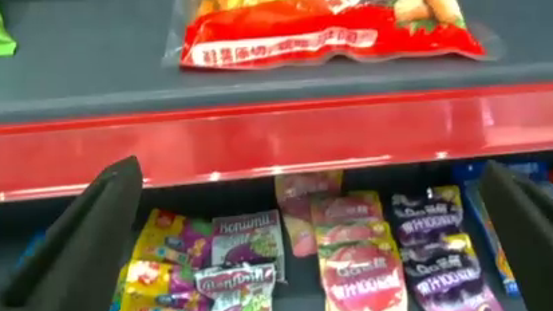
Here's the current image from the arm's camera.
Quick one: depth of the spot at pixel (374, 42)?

Around 25.9 centimetres.

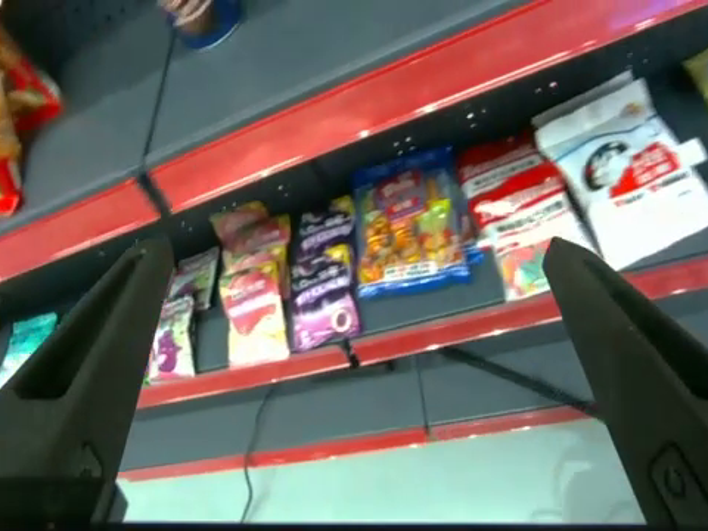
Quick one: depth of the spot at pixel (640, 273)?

Around 60.4 centimetres.

